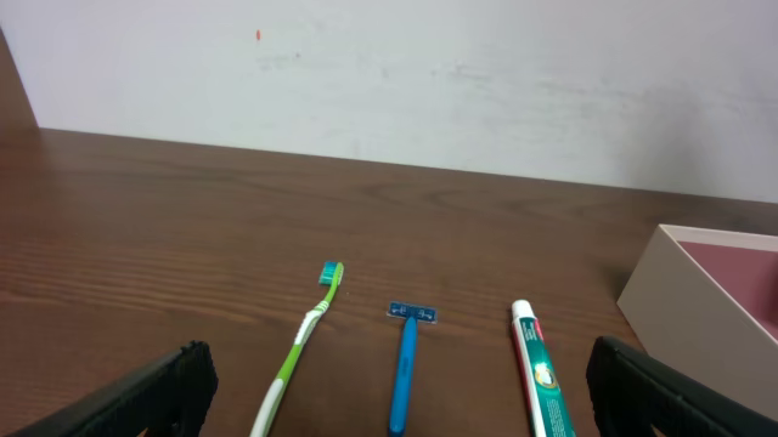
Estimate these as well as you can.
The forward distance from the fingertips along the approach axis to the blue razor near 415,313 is 7.6 in.
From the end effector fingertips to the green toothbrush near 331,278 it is 10.6 in.
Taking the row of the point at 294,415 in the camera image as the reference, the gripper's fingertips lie above it.
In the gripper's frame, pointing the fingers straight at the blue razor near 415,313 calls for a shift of 0.7 in to the right and 5.7 in down.
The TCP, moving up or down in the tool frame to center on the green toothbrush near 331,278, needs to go 5.3 in down.
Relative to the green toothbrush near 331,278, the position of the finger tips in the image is lower.
